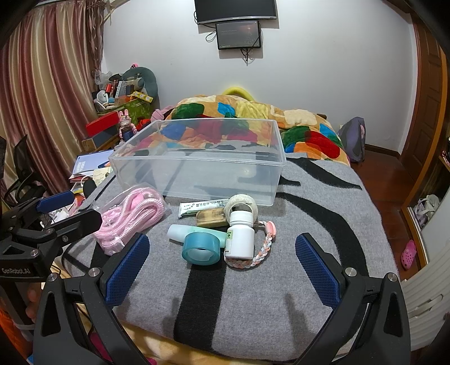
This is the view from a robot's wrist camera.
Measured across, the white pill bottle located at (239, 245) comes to 28 mm.
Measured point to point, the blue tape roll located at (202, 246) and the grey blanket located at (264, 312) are 89 mm apart.
